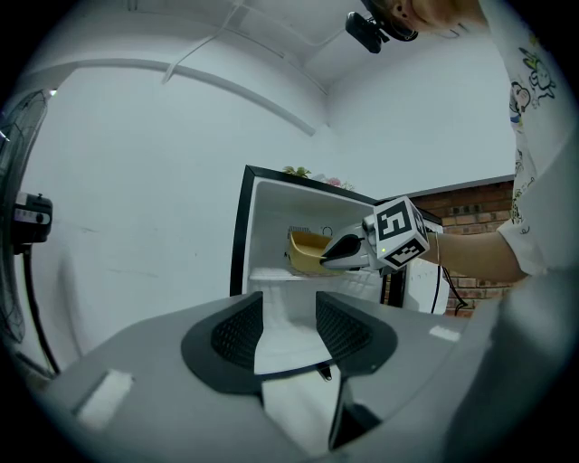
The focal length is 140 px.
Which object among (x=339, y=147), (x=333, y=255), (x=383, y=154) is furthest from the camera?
(x=339, y=147)

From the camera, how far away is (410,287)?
0.300 m

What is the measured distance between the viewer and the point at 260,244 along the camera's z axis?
17.13 inches

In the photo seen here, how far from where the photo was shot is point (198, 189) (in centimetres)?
57.9

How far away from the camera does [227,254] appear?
0.610 metres

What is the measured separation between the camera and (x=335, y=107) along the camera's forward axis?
43.01 inches

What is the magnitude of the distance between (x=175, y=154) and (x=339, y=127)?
1288 millimetres

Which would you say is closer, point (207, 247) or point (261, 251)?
point (261, 251)

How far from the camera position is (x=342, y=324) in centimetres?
6.2

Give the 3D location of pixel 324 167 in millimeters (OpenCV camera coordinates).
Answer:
(264, -492, 1020)

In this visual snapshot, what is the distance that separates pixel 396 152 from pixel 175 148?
4.100ft

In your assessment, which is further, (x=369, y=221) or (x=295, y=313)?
(x=295, y=313)

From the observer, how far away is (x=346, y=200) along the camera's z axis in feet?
1.069

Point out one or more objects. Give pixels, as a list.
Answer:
- container (308, 254)

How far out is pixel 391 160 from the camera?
0.693m

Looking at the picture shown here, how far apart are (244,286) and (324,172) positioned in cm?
102.1

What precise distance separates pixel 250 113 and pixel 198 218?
2.559 ft

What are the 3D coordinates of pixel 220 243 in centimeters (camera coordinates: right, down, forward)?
(-33.6, 6.9, 60.1)
